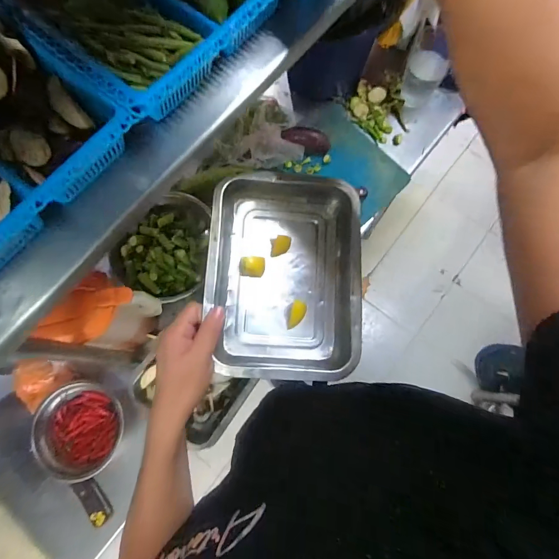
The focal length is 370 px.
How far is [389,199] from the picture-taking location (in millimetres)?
768

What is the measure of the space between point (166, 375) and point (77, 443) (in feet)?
1.253

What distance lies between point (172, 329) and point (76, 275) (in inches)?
4.53

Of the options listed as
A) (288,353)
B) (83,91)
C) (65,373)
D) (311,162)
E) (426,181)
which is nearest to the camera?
(83,91)

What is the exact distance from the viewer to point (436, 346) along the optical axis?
139.7 centimetres

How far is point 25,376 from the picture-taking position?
650 mm

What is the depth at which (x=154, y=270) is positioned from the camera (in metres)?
0.679

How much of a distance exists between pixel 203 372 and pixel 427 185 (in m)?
1.308

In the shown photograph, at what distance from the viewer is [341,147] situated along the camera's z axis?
2.563ft

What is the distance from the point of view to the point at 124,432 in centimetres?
62.1

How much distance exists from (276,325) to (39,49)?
14.07 inches

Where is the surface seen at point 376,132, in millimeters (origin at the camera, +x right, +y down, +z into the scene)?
(212, -322, 804)

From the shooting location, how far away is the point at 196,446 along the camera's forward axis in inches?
23.22

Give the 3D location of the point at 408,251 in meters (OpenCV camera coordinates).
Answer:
(0.524, -0.112, 1.488)

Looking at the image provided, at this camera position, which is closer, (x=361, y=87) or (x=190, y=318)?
(x=190, y=318)

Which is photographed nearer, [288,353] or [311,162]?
[288,353]

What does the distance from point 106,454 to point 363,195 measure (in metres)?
0.679

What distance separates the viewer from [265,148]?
2.288ft

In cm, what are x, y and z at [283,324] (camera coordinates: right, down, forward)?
(0.5, 5.7, 46.3)

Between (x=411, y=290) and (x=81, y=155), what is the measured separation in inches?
54.23

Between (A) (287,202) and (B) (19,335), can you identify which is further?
(A) (287,202)

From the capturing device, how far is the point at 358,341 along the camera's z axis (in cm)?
43.1

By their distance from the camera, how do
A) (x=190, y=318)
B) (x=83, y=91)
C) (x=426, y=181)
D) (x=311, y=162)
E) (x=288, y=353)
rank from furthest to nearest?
(x=426, y=181) → (x=311, y=162) → (x=288, y=353) → (x=190, y=318) → (x=83, y=91)
